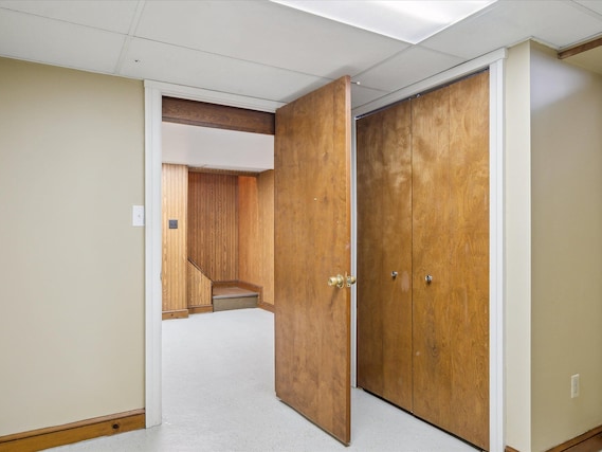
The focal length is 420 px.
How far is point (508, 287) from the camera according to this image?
6.95ft

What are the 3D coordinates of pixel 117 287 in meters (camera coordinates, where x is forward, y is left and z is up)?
(2.56, 1.09, -0.37)

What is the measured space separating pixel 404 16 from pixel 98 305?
7.35 feet

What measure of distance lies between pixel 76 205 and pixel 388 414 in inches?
90.6

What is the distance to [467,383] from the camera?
7.60 feet

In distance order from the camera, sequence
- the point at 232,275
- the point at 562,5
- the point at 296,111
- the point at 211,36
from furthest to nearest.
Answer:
1. the point at 232,275
2. the point at 296,111
3. the point at 211,36
4. the point at 562,5

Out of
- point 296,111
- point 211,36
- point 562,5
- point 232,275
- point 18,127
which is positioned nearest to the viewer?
point 562,5

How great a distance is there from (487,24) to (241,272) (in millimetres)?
6235

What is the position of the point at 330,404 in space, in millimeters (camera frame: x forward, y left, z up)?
(2468, -175, -1046)

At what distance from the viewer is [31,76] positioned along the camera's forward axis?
2353 millimetres

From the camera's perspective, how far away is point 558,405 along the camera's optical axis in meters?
2.13

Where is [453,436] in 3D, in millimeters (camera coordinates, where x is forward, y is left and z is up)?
(2403, -877, -1211)

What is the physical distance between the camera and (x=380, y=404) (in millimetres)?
2875

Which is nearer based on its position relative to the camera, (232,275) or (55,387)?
(55,387)

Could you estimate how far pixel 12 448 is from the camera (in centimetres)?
228

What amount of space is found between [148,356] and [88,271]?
0.62m

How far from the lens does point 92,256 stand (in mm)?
2497

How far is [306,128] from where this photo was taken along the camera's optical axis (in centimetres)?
271

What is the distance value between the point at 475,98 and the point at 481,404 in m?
1.65

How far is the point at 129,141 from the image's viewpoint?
259cm

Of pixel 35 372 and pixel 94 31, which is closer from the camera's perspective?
pixel 94 31

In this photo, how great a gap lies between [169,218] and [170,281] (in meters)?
0.86
